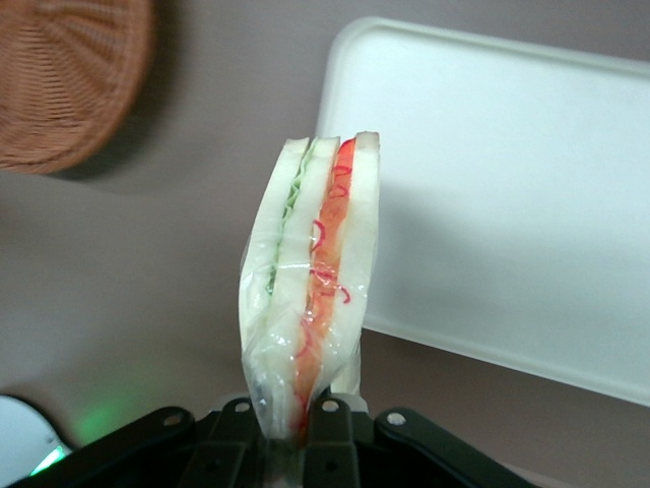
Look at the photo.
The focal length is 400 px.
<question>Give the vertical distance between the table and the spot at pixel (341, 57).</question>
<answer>It's 0.0 centimeters up.</answer>
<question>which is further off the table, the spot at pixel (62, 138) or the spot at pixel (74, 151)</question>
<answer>It's the spot at pixel (74, 151).</answer>
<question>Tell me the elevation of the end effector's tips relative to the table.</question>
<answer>I'd estimate 21.9 centimeters.</answer>
